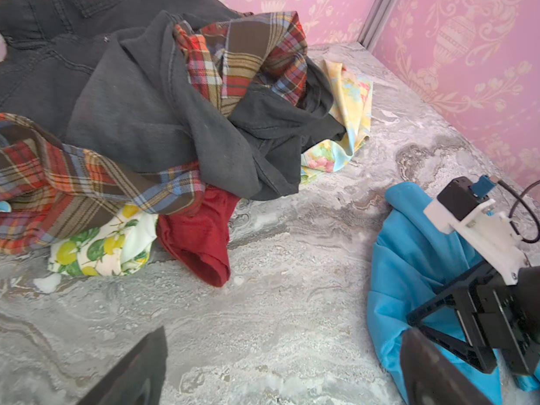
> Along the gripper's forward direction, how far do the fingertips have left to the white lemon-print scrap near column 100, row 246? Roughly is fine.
150 millimetres
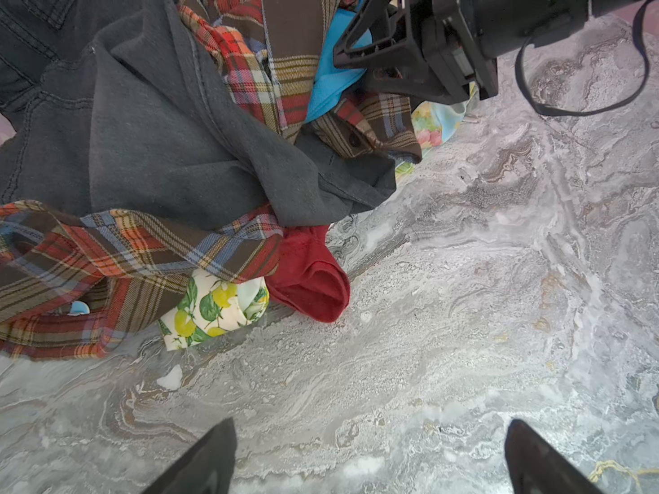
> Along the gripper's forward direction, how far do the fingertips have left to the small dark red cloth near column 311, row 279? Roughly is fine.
158 millimetres
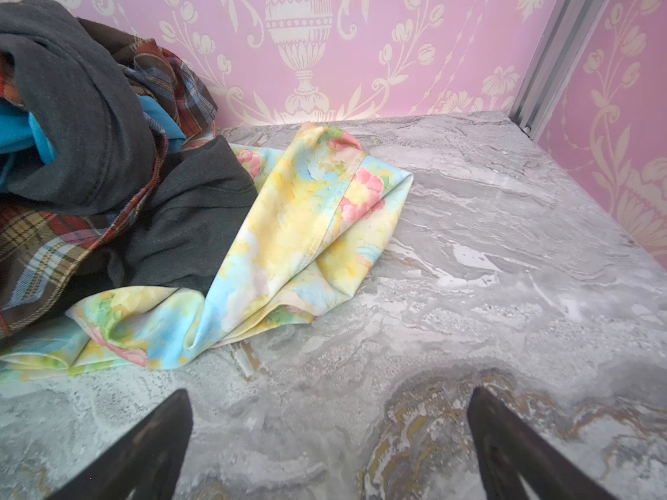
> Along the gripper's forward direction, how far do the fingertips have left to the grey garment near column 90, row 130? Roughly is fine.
107 millimetres
